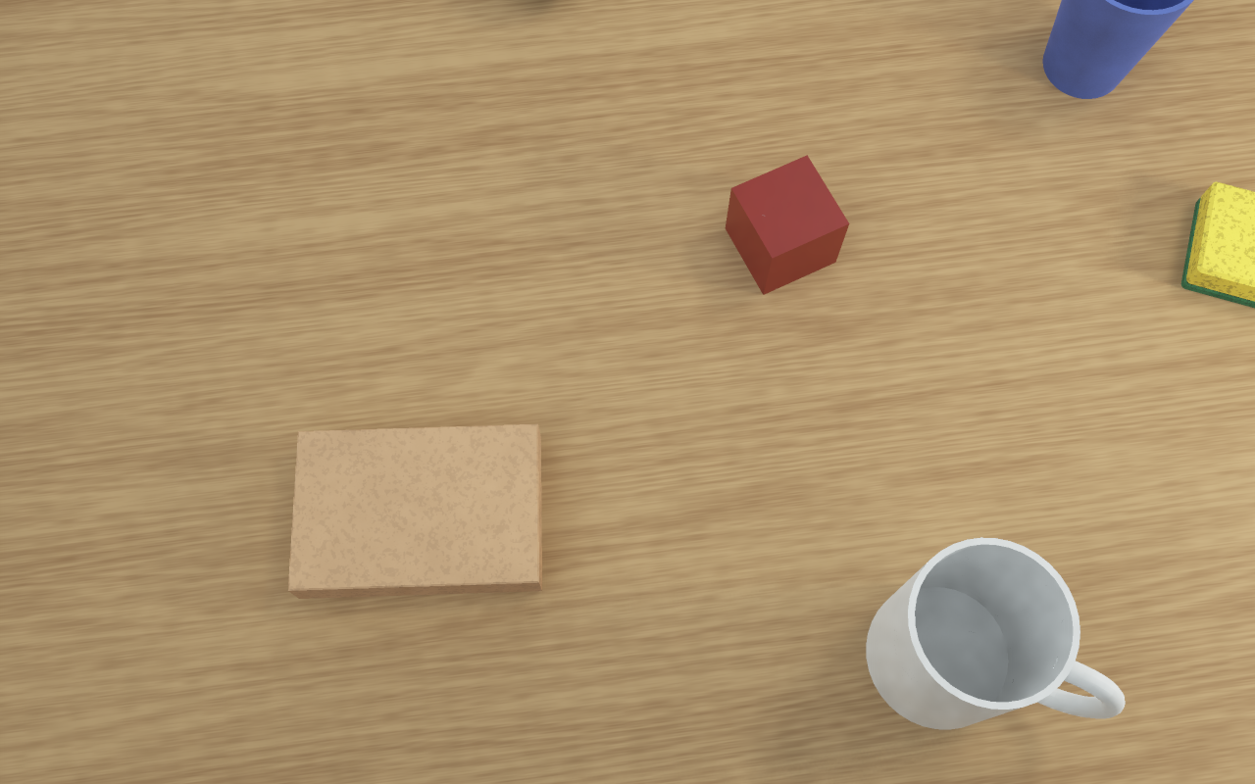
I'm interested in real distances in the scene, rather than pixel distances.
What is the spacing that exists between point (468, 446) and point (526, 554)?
0.065 metres

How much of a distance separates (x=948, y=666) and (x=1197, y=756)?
12.7 centimetres

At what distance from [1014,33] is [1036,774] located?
0.435 m

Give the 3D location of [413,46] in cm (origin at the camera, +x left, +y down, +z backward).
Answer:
(13.1, -21.1, -75.0)

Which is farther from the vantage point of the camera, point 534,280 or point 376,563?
point 534,280

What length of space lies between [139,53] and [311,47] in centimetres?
10.4

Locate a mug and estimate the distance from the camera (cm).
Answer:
(982, 640), 62.1 cm

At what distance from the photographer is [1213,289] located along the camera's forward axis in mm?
683

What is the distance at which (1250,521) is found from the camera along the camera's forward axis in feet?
2.120

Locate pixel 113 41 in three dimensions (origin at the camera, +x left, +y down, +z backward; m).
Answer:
(0.315, -0.215, -0.752)

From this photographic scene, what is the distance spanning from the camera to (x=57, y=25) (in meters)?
0.756

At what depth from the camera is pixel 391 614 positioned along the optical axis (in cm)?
63.1

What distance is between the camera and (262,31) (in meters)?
0.754

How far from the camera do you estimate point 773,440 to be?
2.173 feet

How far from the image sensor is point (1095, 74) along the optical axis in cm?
70.8

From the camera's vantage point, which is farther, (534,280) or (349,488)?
(534,280)

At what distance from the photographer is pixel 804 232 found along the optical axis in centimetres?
65.3
